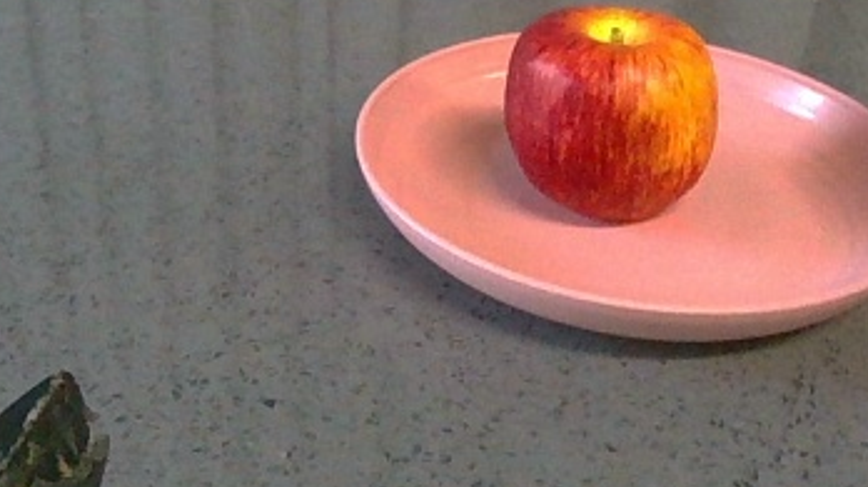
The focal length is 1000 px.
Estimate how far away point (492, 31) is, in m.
0.520
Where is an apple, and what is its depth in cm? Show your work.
Pixel: (612, 116)
Endpoints: (611, 8), (611, 223)
Size in pixels = 223 - 8 = 215 px
True size ~ 7.2 cm
Depth = focal length * true size / size in pixels = 1000 * 7.2 / 215 = 33.5 cm
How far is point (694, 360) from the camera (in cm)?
28.6
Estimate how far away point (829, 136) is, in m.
0.371
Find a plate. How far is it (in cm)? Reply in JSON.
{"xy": [774, 241], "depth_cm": 33.3}
